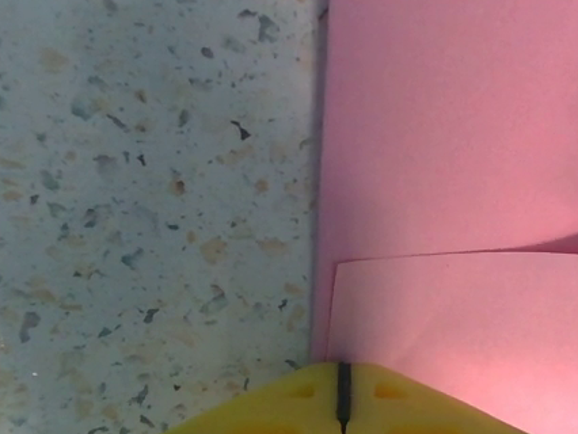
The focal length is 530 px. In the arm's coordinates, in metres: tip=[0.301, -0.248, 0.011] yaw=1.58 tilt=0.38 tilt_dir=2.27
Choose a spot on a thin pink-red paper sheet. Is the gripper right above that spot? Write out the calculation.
Thin pink-red paper sheet: pixel (550, 76)
Going straight down, the gripper lands at: (343, 389)
Gap right in the image ≈ 0.036 m
Gap up in the image ≈ 0.054 m
Image right, in the arm's axes = (cos(yaw), sin(yaw)) = (cos(1.58), sin(1.58)) = (-0.009, 1.000)
Image up, in the arm's axes = (-sin(yaw), cos(yaw)) = (-1.000, -0.009)
Move = gap right × image right + gap up × image up = 0.036 × (-0.009, 1.000) + 0.054 × (-1.000, -0.009) = (-0.054, 0.036) m
Target = tip + move = (0.301, -0.248) + (-0.054, 0.036) = (0.247, -0.212) m
Distance to move = √((-0.054)² + 0.036²) = 0.065 m
Lined up (within 0.02 m)? 0.065 ≥ 0.02, so no
